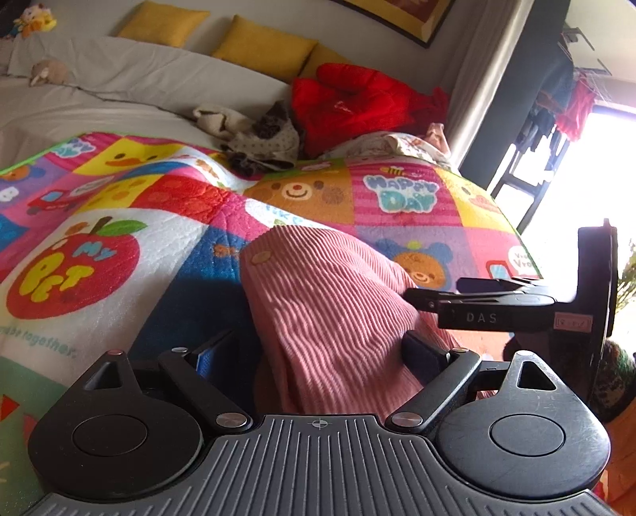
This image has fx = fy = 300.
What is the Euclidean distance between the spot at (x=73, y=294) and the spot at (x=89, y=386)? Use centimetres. 11.7 centimetres
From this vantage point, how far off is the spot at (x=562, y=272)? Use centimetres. 200.1 centimetres
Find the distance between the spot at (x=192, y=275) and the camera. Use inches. 7.9 inches
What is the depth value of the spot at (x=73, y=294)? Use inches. 5.6 inches
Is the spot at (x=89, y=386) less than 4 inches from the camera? yep
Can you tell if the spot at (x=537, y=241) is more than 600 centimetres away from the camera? nope
